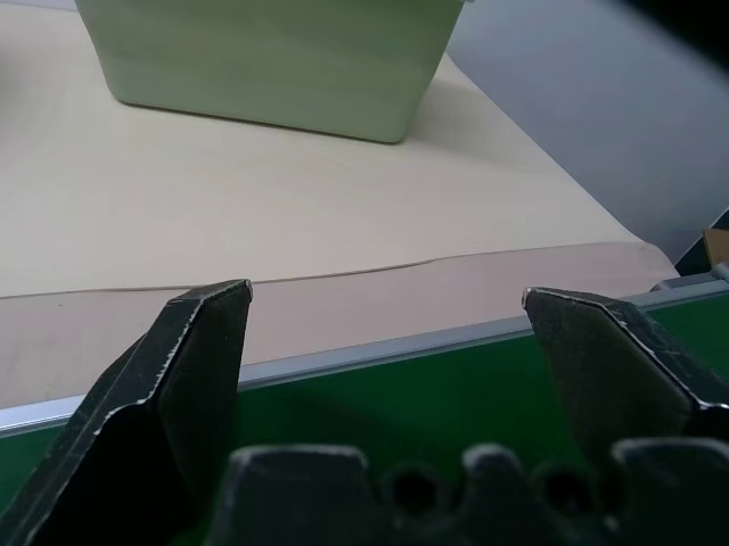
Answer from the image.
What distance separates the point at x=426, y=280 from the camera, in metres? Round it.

About 0.24m from the camera.

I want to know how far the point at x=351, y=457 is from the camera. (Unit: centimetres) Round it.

That's 6cm.

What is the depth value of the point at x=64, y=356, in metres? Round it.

I'd estimate 0.17m.

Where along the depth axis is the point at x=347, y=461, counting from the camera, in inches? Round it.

It's 2in away.

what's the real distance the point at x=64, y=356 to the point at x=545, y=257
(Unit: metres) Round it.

roughly 0.26m

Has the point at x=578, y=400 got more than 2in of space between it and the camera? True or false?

True.

